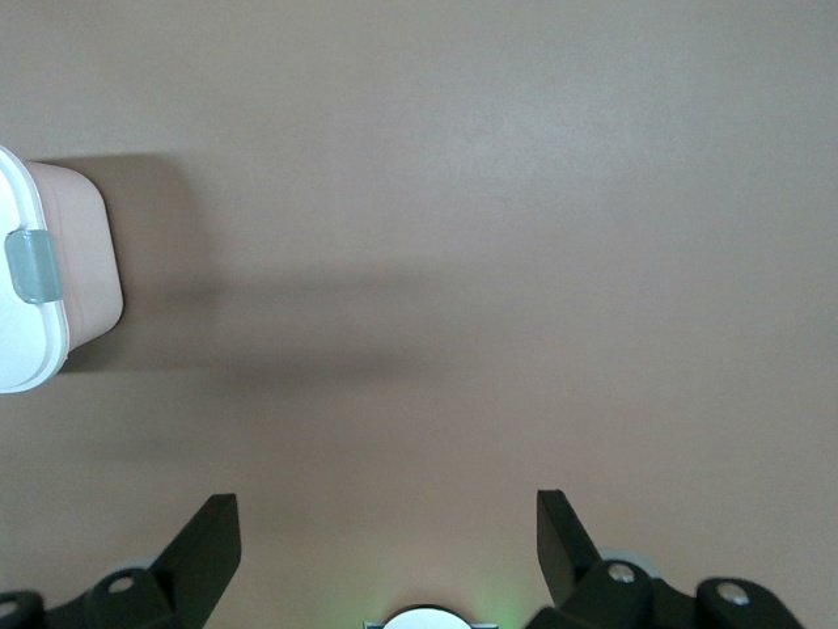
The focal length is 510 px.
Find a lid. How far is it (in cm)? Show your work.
Position in the image: (33, 320)
Opposite edges: (34, 185), (34, 385)
Size in the image = 385 - 185 = 200 px
Physical size: about 19.0 cm
Depth = focal length * physical size / size in the image = 510 * 19.0 / 200 = 48.5 cm
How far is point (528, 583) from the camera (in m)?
0.671
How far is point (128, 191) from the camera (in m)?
0.584
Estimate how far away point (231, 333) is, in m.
0.616
